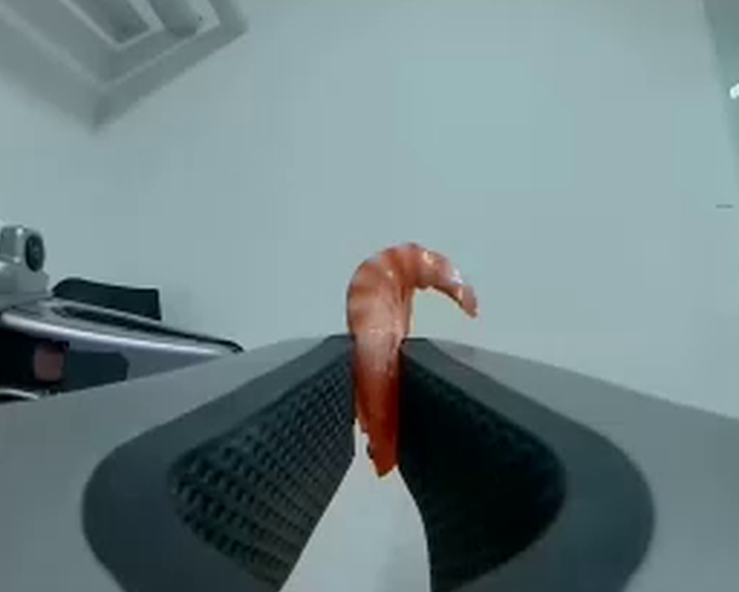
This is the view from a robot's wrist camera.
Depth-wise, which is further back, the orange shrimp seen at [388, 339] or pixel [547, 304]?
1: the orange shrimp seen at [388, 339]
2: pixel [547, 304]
2
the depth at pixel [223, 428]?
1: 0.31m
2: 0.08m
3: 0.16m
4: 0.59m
2
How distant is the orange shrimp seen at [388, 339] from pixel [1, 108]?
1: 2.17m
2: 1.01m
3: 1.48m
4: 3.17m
3
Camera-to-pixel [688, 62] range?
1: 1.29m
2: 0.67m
1
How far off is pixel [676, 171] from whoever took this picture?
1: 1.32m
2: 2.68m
1
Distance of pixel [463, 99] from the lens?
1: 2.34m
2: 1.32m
2
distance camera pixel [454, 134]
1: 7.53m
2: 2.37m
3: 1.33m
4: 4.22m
3
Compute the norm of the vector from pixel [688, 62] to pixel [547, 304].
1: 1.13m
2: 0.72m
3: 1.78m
1
